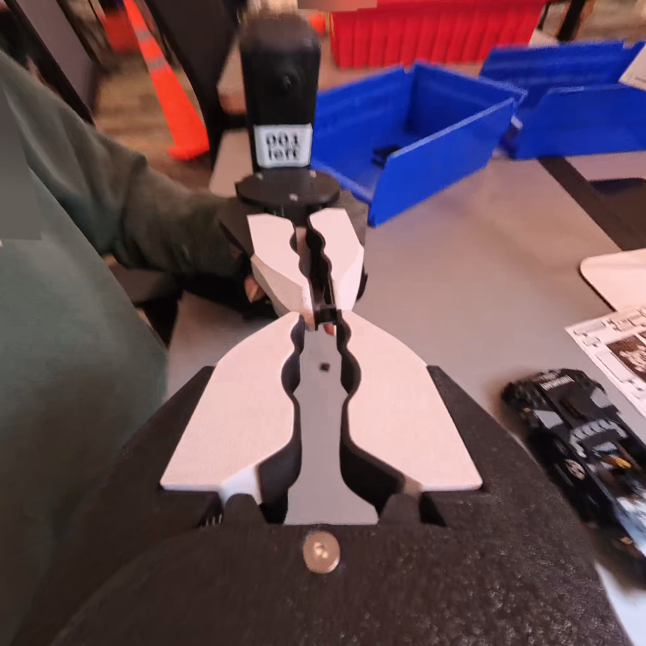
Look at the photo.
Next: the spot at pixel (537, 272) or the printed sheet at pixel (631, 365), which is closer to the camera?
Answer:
I'd say the printed sheet at pixel (631, 365).
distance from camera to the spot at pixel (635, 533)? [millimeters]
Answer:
197 millimeters or so.
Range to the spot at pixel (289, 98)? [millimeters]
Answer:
Its depth is about 196 millimeters.
